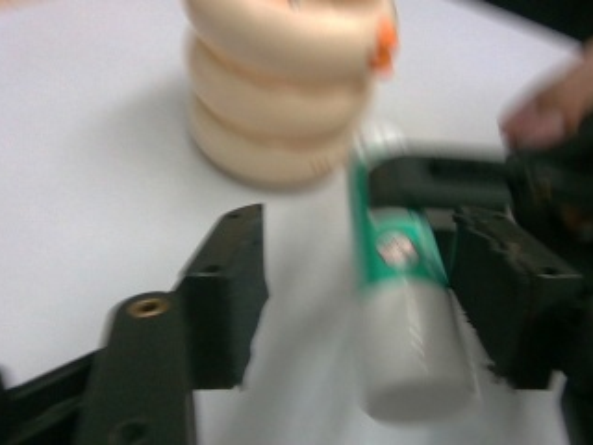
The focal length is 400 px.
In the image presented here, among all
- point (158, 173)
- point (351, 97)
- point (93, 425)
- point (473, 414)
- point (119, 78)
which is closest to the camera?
point (93, 425)

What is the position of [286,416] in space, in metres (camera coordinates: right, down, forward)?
(-0.004, 0.076, 0.157)

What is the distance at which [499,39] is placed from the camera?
449 mm

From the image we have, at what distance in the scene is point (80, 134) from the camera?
0.237 metres

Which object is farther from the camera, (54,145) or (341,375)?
(54,145)

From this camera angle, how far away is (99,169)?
0.730 feet

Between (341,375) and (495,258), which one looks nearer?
(495,258)

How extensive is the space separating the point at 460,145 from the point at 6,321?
0.290 metres

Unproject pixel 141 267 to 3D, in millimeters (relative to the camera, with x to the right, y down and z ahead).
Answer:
(-71, 21, 189)

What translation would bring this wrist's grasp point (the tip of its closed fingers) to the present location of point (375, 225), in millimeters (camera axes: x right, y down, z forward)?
(5, -7, 0)

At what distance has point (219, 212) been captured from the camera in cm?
21.7

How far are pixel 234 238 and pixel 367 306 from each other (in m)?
0.039

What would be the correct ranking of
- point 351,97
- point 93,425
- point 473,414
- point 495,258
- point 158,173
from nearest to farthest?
point 93,425, point 495,258, point 473,414, point 351,97, point 158,173

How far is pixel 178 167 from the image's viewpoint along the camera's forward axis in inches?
9.19

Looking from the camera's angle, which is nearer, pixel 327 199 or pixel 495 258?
pixel 495 258

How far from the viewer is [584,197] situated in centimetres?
9.4

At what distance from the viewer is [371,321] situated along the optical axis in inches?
3.97

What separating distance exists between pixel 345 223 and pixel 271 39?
104mm

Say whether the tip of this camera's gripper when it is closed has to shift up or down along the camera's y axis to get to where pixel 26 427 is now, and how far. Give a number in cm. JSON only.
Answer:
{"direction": "down", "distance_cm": 2.3}

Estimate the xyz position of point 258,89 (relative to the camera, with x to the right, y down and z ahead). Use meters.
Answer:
(-0.017, -0.061, 0.187)

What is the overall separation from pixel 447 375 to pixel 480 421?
104 millimetres

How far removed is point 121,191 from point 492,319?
19.2 centimetres

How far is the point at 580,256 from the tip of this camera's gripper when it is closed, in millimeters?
75

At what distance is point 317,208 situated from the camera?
231 millimetres

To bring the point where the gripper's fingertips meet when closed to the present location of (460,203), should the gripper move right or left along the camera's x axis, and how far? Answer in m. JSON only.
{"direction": "right", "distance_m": 0.023}

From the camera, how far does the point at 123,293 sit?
0.179 metres
